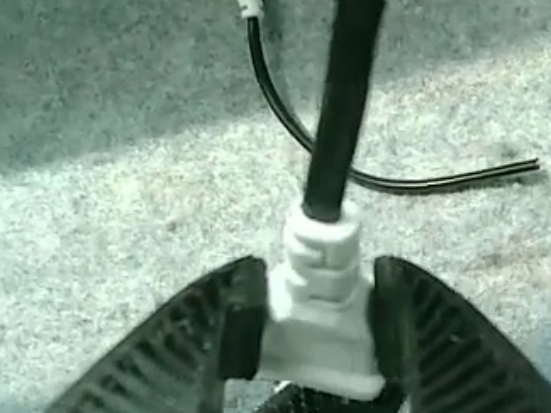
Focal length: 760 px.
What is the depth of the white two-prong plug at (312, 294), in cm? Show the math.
Actual span ≈ 1.5 cm
Opposite edges: (268, 289), (369, 302)
Span in pixels = √((369 − 268)² + (302 − 289)²) = 102 px
Depth = focal length × actual span ÷ span in pixels = 760 × 1.5 ÷ 102 = 11.2 cm
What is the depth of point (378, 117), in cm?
25.6
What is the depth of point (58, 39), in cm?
28.4
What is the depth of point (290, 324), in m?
0.113
